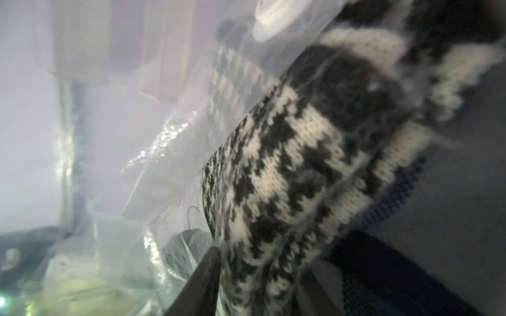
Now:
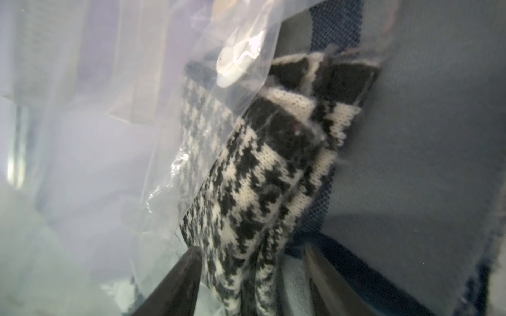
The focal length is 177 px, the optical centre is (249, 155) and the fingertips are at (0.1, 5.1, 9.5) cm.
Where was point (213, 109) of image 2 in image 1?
[243, 73]
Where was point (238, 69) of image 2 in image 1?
[287, 12]
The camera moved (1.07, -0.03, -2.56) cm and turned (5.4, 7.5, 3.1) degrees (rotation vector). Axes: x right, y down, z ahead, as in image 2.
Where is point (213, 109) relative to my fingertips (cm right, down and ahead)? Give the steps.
In image 1: (243, 73)
Lens distortion: small, but non-square pixels can throw off triangulation
Depth: about 14.7 cm
Right of the camera: about -2.9 cm
Down from the camera: about -3.6 cm
Offset = (right, down, depth) - fingertips = (-2.9, -3.6, 14.7) - (0.1, 5.1, 9.5) = (-3.0, -8.7, 5.2) cm
Is that point where the fingertips would close? no
